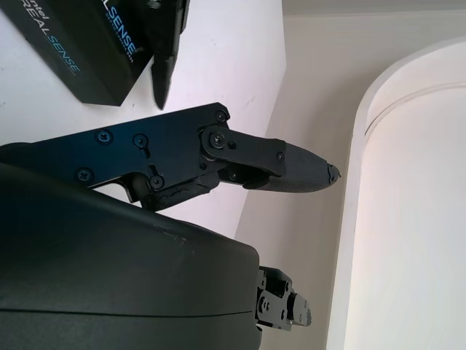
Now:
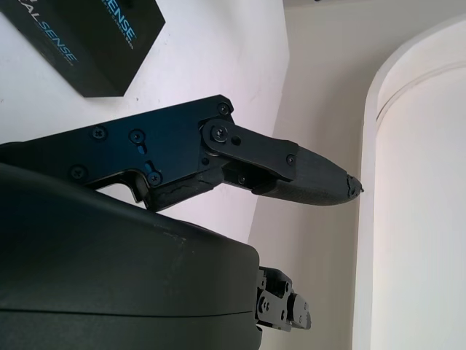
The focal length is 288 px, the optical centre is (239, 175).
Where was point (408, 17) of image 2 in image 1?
[403, 35]
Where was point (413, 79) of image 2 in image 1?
[404, 96]
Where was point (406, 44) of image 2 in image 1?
[399, 62]
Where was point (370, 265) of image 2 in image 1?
[347, 274]
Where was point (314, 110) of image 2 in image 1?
[307, 118]
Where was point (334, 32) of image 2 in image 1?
[332, 43]
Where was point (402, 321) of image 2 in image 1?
[373, 329]
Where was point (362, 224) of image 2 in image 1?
[343, 234]
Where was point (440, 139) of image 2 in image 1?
[423, 156]
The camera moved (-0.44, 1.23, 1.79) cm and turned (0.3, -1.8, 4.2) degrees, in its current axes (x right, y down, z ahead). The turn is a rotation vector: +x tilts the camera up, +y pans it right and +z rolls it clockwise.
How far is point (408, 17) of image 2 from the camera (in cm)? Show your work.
Same point in image 1: (403, 35)
Lens distortion: small
Corrected for the turn = (403, 35) rotated by (-0.3, 1.8, -4.2) degrees = (404, 22)
Disparity in y = 22 - 17 = 5 px, too small to triangulate
Depth ≈ 113.2 cm
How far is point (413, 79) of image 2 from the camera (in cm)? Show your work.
Same point in image 1: (404, 96)
Lens distortion: small
Corrected for the turn = (404, 96) rotated by (-0.3, 1.8, -4.2) degrees = (410, 84)
Disparity in y = 84 - 79 = 5 px, too small to triangulate
Depth ≈ 101.6 cm
